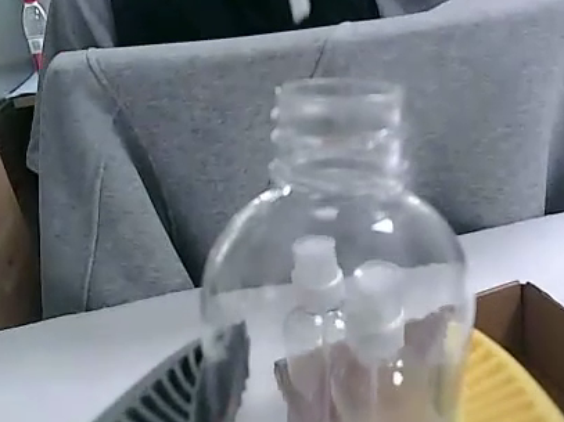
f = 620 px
depth from camera for the surface at [494, 127]
around 51.3 centimeters
How far back from the lens is the surface at [71, 217]?
around 50.6 centimeters
Find the depth of the surface at [388, 345].
around 8.6 centimeters
What's the z-distance of the surface at [232, 177] from the camera?
around 50.0 centimeters
